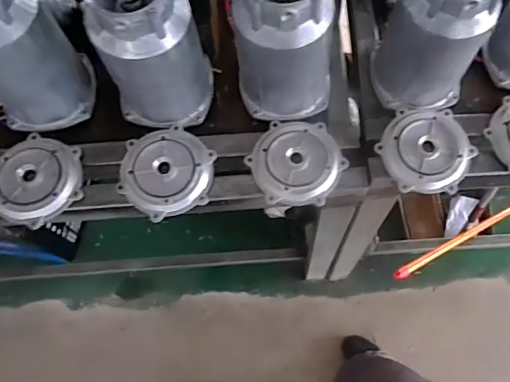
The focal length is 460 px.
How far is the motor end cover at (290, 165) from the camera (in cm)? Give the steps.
Endpoints: (246, 161), (346, 162)
Actual size ≈ 14.3 cm
Apparent size = √((346 - 246)² + (162 - 161)²) = 100 px
Distance = focal length × actual size / apparent size = 460 × 14.3 / 100 = 65.8 cm
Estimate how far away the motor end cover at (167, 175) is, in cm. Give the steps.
Endpoints: (119, 175), (214, 175)
Actual size ≈ 13.2 cm
Apparent size = 214 - 119 = 95 px
Distance = focal length × actual size / apparent size = 460 × 13.2 / 95 = 63.9 cm
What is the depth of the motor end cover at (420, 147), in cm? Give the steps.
Endpoints: (375, 151), (477, 151)
Actual size ≈ 14.5 cm
Apparent size = 477 - 375 = 102 px
Distance = focal length × actual size / apparent size = 460 × 14.5 / 102 = 65.4 cm
